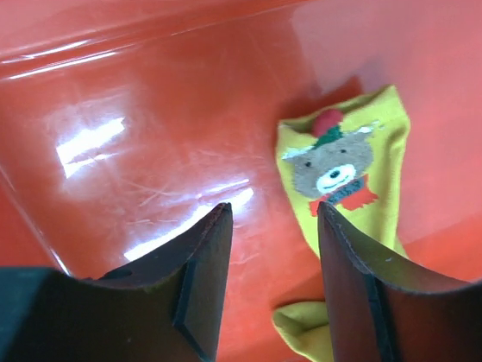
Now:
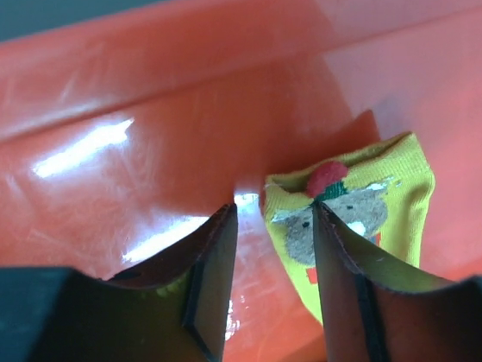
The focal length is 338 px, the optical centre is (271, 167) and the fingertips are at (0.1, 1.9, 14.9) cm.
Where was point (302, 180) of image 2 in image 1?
[307, 124]
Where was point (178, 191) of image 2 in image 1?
[206, 129]
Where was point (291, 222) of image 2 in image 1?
[297, 161]
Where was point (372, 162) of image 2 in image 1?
[362, 109]
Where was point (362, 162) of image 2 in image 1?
[354, 110]
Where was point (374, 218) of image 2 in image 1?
[363, 161]
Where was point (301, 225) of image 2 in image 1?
[305, 164]
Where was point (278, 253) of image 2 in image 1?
[285, 187]
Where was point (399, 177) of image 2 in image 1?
[383, 121]
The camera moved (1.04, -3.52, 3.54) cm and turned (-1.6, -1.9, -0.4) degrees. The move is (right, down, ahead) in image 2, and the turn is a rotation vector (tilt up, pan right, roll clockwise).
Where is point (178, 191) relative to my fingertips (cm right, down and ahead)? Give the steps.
In image 1: (206, 129)
Lens distortion: small
With the camera's turn undone = (206, 129) rotated by (1.6, 1.9, 0.4) degrees = (218, 119)
Shift in y = 119 - 191 = -72 px
Pixels from centre = 119 - 167 = -48 px
Depth = (focal length * move down - pixels from centre * move ahead) / shift = (338 * (-3.52) - (-48) * 3.54) / (-72) = (-1189.76 - (-169.92)) / (-72) = -1019.84 / (-72) = 14.2 cm
Right of the camera = (x - centre x) * depth / focal length = (178 - 271) * 14.2 / 338 = -3.9 cm
Down from the camera = (y - centre y) * depth / focal length = (191 - 167) * 14.2 / 338 = 1.0 cm
Offset = (right, down, depth) - fingertips = (-3.9, 1.0, 14.2) - (0.1, 1.9, 14.9) = (-4.0, -0.9, -0.7) cm
Would the fingertips close on that exact spot? maybe
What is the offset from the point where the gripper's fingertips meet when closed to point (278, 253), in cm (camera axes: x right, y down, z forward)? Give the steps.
In image 1: (285, 187)
Lens distortion: small
With the camera's turn undone = (285, 187) rotated by (1.6, 1.9, 0.4) degrees = (296, 178)
Shift in y = 178 - 253 = -75 px
Pixels from centre = 178 - 167 = 11 px
Depth = (focal length * move down - pixels from centre * move ahead) / shift = (338 * (-3.52) - 11 * 3.54) / (-75) = (-1189.76 - 38.94) / (-75) = -1228.7 / (-75) = 16.4 cm
Right of the camera = (x - centre x) * depth / focal length = (278 - 271) * 16.4 / 338 = 0.3 cm
Down from the camera = (y - centre y) * depth / focal length = (253 - 167) * 16.4 / 338 = 4.2 cm
Offset = (right, down, depth) - fingertips = (0.3, 4.2, 16.4) - (0.1, 1.9, 14.9) = (0.2, 2.3, 1.5) cm
Would the fingertips close on that exact spot? no
